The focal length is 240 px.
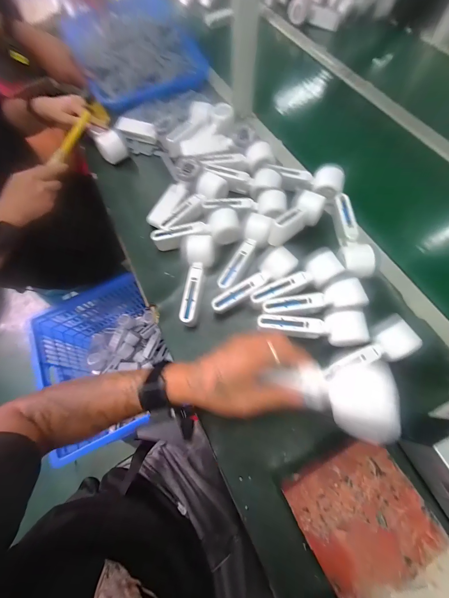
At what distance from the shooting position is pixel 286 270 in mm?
409

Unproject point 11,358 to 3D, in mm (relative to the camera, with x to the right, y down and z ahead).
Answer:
(-949, 265, 1074)

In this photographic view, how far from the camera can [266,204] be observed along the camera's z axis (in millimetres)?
476

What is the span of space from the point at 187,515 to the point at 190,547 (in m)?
0.038

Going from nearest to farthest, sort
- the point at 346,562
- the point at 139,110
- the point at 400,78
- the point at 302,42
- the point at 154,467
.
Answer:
the point at 346,562 < the point at 154,467 < the point at 139,110 < the point at 302,42 < the point at 400,78

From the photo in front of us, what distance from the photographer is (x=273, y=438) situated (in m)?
0.369

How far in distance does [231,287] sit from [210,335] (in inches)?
3.69

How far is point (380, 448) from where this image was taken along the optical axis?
0.314 metres

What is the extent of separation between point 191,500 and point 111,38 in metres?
1.101

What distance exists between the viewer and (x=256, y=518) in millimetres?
327

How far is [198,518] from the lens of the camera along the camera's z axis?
40.4 centimetres

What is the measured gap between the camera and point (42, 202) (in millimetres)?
474

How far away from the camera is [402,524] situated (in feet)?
0.923

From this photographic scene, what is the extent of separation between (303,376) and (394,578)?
243 millimetres

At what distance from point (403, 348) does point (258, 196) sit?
1.190 feet

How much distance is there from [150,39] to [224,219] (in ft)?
2.015

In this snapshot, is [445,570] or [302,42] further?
[302,42]

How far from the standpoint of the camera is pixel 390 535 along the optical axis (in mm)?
278

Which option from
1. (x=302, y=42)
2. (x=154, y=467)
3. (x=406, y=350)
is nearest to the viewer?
(x=406, y=350)

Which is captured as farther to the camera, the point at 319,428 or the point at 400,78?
the point at 400,78

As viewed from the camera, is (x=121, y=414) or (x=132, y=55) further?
(x=132, y=55)

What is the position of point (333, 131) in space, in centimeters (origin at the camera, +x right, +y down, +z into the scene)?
(35.4, -54.2, 77.9)

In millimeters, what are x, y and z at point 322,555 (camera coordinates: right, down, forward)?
(111, 290, 272)
